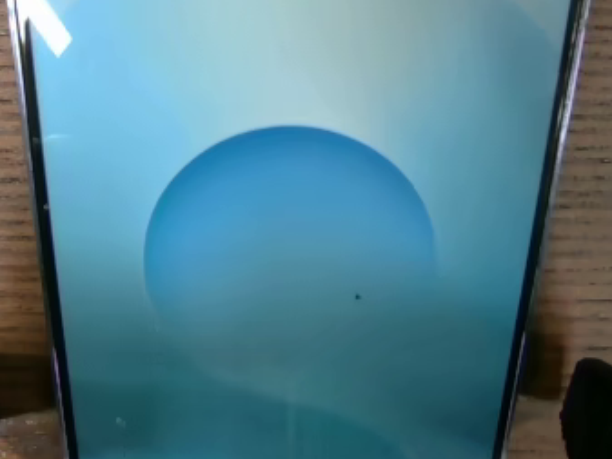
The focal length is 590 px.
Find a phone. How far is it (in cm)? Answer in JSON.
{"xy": [296, 64], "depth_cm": 7.6}
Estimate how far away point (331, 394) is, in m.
0.09
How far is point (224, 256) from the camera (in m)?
0.08
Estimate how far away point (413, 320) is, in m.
0.09
